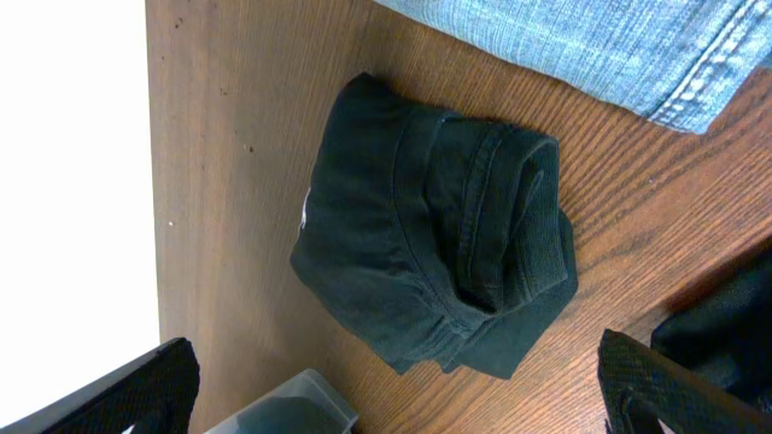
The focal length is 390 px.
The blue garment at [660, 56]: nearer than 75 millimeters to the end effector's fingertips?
no
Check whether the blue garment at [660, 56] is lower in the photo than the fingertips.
no
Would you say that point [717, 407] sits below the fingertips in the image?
yes
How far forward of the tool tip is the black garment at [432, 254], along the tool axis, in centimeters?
9.2 centimeters
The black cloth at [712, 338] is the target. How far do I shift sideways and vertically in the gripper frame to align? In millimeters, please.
right: 126 millimeters and down: 33 millimeters
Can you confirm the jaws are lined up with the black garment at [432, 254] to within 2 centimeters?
no
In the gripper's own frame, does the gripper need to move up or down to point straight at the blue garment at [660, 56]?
up
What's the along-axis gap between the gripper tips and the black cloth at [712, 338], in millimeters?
45 millimeters
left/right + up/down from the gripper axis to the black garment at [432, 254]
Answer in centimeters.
right: 2.3 centimeters and down: 2.4 centimeters
